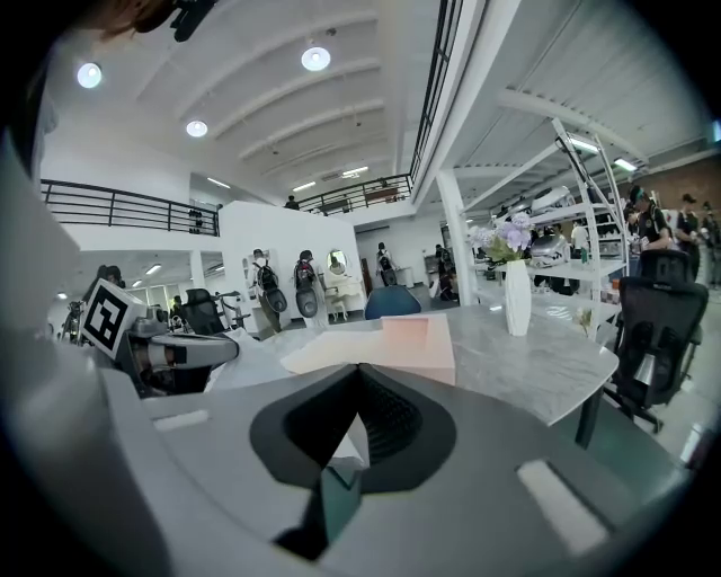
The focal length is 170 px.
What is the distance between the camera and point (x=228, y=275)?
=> 419.9 centimetres
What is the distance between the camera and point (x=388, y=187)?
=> 505.0 centimetres
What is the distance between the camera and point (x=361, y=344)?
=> 56.4 centimetres
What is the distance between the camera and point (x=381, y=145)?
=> 604.2 centimetres
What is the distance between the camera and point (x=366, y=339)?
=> 59.6 centimetres
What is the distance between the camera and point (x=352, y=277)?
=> 361.1 centimetres
